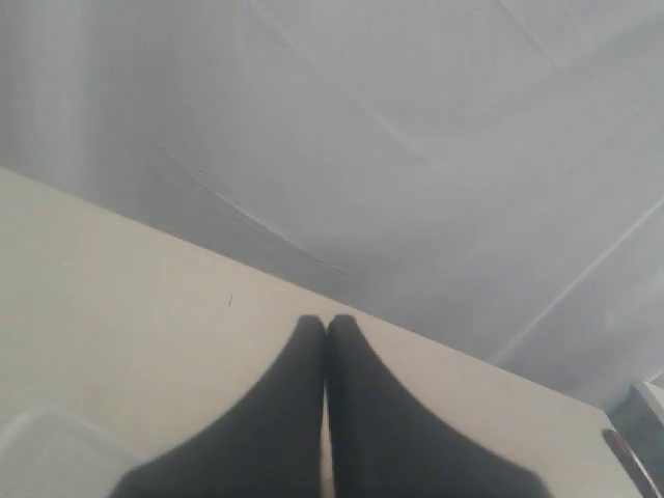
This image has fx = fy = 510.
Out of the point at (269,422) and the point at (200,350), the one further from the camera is the point at (200,350).
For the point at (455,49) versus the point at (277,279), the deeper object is the point at (455,49).
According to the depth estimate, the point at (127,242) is 56 cm from the camera.
